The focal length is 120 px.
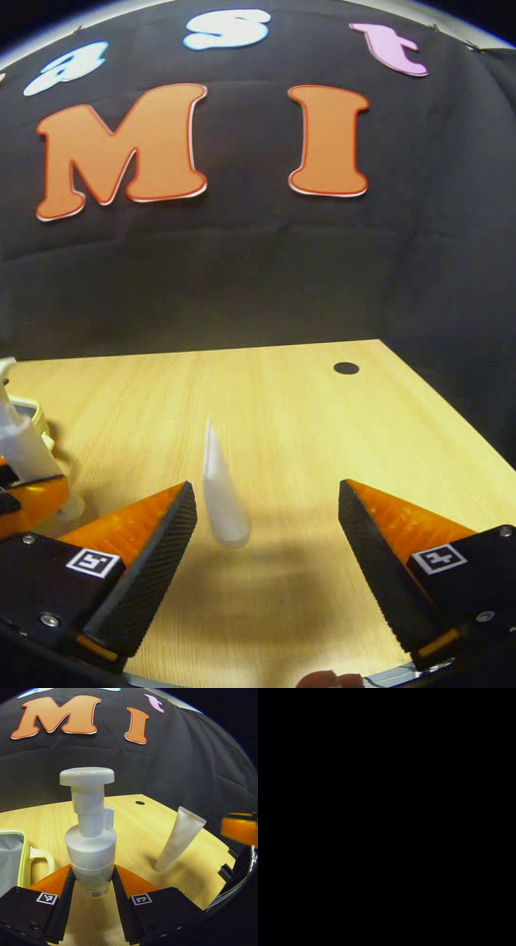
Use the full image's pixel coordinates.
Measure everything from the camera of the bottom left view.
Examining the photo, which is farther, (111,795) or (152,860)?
(111,795)

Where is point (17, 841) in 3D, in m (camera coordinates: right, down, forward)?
(-0.305, 0.081, 0.202)

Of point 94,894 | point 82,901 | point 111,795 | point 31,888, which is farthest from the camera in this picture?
point 111,795

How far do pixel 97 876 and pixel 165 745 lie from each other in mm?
917

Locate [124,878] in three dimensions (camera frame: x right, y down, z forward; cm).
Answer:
(0.0, 7.3, 10.6)

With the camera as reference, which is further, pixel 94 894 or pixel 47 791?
pixel 47 791

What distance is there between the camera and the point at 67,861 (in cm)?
23.3

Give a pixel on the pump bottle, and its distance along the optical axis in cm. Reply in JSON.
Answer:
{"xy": [90, 838], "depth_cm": 8.5}

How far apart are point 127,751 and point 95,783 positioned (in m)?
0.627

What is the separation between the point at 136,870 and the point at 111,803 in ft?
1.345

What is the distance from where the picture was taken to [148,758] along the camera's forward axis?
26.11 inches

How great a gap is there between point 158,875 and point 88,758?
1.920ft

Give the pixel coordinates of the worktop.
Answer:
[137,831]

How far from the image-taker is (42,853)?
185mm

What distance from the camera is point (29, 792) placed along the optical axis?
0.380m

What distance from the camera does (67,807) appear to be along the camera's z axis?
48.7 centimetres

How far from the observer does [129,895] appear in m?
0.074

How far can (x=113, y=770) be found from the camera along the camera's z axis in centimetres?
58.0

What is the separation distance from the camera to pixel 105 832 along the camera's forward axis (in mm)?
94
